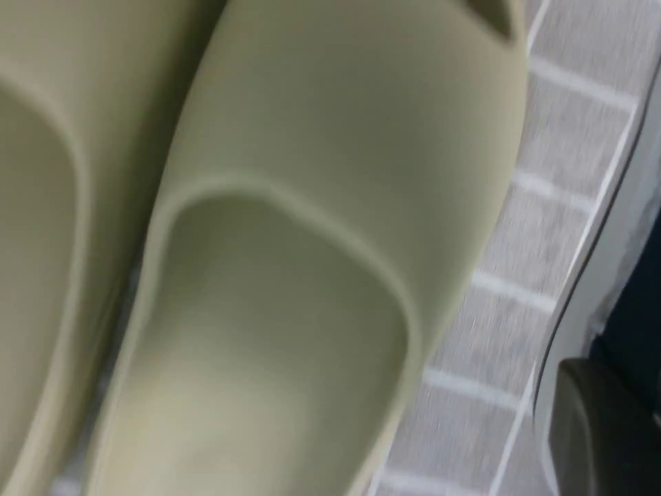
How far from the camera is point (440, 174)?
17.3 cm

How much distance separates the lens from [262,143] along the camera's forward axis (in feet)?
0.508

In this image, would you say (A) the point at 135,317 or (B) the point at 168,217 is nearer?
(B) the point at 168,217

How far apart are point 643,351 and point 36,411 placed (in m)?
0.178

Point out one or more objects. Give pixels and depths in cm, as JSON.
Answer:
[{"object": "olive slides", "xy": [292, 275], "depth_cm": 21.8}]

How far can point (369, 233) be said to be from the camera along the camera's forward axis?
0.511 ft

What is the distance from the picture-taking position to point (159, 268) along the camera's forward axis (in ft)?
0.577

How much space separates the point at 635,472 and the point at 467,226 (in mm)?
114

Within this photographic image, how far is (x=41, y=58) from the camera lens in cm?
14.9

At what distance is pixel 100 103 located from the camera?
0.157 meters

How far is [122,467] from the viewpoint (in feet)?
0.677

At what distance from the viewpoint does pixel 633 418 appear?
9.1cm

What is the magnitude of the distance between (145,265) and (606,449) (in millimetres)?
129

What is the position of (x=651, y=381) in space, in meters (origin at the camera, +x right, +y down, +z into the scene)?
(0.050, 0.021, 0.097)

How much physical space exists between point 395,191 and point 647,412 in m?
0.085

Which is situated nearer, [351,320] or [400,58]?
[400,58]

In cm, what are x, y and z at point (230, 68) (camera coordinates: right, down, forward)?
(-2.6, -4.7, 16.5)

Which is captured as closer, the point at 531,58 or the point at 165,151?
the point at 165,151
